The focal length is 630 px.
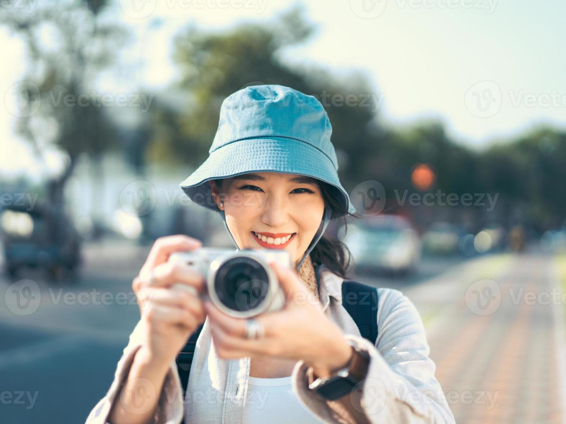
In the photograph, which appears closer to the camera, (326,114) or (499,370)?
(326,114)

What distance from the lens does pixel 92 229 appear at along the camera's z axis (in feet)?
108

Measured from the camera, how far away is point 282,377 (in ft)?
6.29

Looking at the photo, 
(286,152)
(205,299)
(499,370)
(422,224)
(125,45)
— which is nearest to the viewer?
(205,299)

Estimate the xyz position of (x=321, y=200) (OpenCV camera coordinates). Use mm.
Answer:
(122, -38, 2004)

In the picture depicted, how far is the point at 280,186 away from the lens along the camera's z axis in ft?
6.21

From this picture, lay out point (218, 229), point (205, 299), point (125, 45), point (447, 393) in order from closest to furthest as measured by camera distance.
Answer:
point (205, 299)
point (447, 393)
point (125, 45)
point (218, 229)

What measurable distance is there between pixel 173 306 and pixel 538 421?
15.7 ft

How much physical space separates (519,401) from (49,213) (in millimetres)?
12961

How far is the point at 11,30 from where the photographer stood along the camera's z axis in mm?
12701

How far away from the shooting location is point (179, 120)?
25.1 m

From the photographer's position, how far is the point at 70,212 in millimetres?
17342

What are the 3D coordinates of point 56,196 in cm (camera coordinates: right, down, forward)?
(-631, -43, 1761)

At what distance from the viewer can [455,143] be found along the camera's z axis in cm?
5488

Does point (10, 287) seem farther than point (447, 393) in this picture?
Yes

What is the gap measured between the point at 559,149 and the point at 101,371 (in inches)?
2702

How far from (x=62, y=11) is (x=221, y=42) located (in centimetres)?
881

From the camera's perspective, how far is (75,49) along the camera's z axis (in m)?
17.1

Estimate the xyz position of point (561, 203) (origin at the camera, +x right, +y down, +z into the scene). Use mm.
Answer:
(27744, -842, 62854)

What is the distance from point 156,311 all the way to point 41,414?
4534 mm

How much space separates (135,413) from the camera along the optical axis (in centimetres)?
159

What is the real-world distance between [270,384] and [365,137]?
31.6m

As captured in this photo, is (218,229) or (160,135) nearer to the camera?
(160,135)
